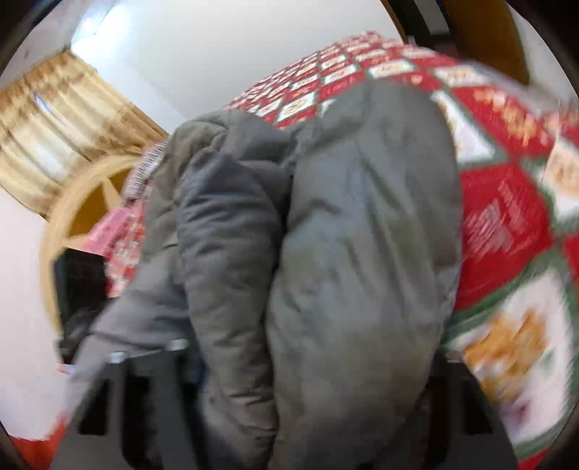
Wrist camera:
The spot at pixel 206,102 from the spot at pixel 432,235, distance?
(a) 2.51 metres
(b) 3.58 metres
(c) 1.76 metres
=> (a) 2.51 metres
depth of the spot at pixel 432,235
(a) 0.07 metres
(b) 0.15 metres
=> (a) 0.07 metres
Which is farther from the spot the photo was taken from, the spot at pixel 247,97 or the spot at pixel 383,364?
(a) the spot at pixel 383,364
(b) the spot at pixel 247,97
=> (b) the spot at pixel 247,97
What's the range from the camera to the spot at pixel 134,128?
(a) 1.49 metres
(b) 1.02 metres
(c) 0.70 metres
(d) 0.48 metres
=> (a) 1.49 metres
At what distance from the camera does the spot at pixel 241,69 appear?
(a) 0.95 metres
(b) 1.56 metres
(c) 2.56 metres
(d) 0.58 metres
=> (b) 1.56 metres
